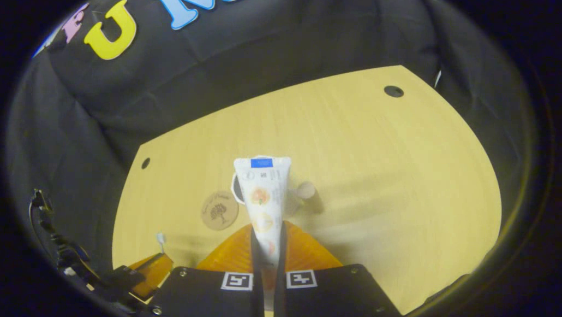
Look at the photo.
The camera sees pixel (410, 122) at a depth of 30.8 cm.
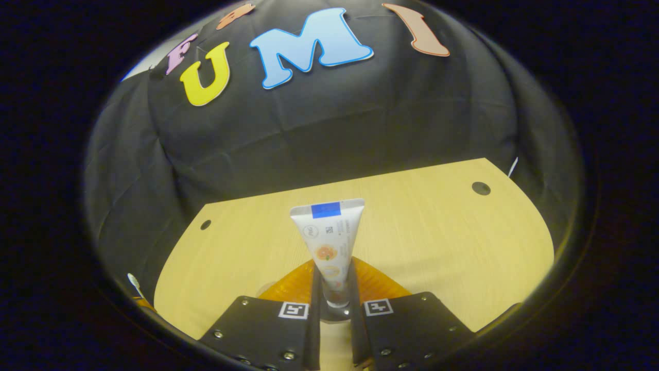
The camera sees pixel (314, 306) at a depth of 7.0 cm.
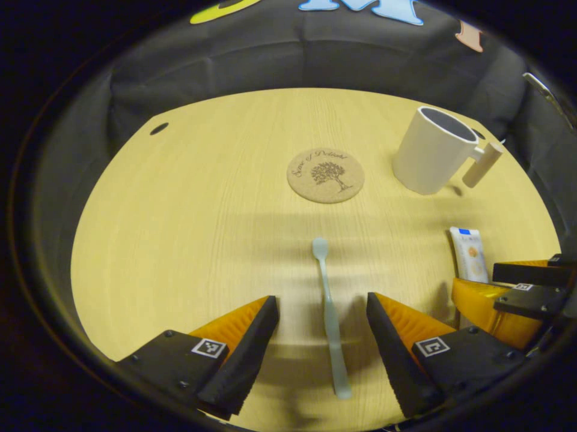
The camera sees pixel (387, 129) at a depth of 28.9 cm.
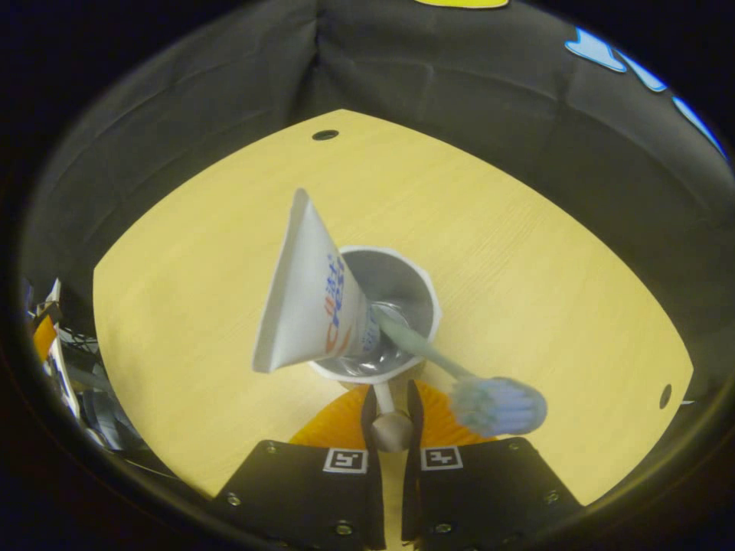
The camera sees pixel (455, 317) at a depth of 24.0 cm.
